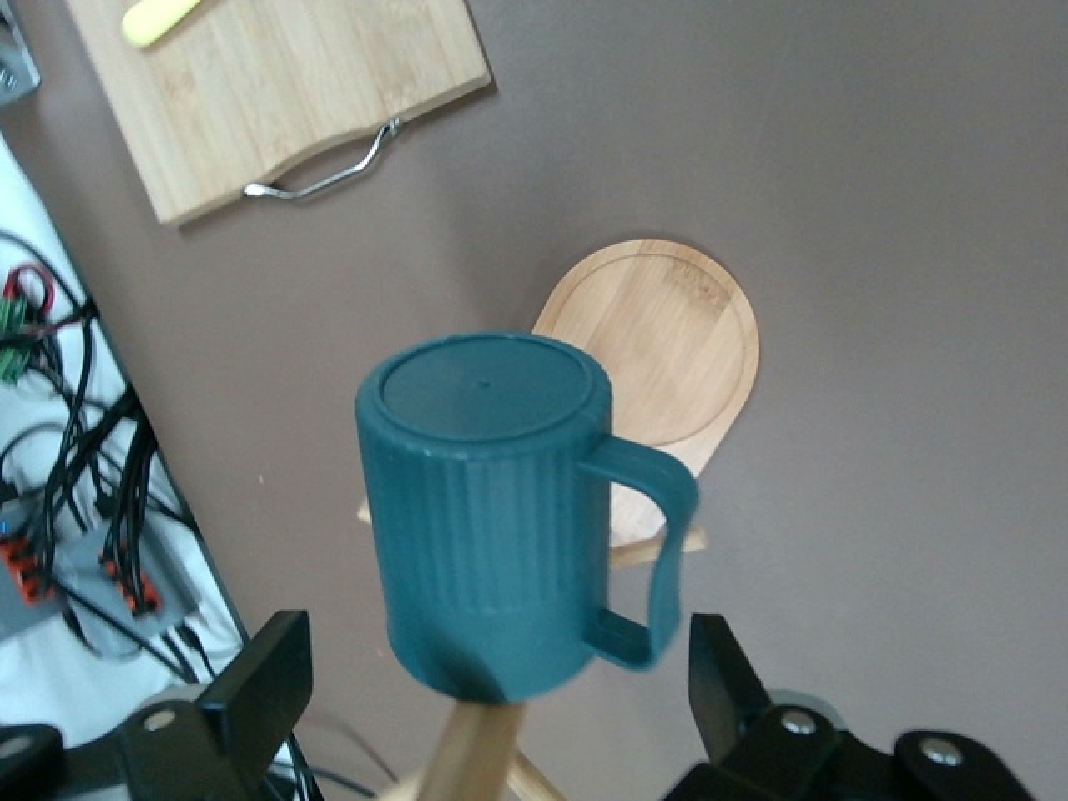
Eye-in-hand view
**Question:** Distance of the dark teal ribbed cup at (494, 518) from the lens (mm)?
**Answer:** around 175 millimeters

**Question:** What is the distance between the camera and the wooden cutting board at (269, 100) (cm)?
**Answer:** around 40.5 centimeters

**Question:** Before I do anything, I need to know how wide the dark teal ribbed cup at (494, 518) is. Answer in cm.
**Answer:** around 9.6 centimeters

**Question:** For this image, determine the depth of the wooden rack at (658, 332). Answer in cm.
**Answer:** around 40.4 centimeters

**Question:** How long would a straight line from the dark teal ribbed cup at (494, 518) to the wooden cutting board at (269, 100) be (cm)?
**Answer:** around 35.8 centimeters

